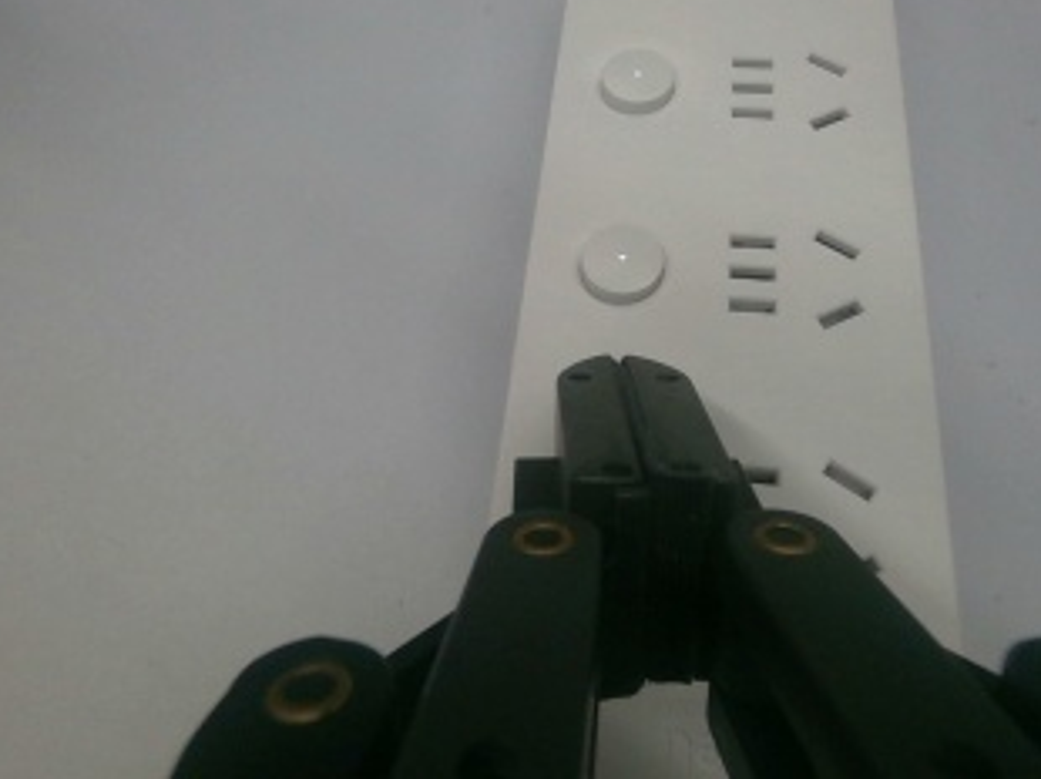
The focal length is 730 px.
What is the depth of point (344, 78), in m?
0.20
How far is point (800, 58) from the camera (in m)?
0.15
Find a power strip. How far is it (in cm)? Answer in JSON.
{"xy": [723, 260], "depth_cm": 13.5}
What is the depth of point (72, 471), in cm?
15.5
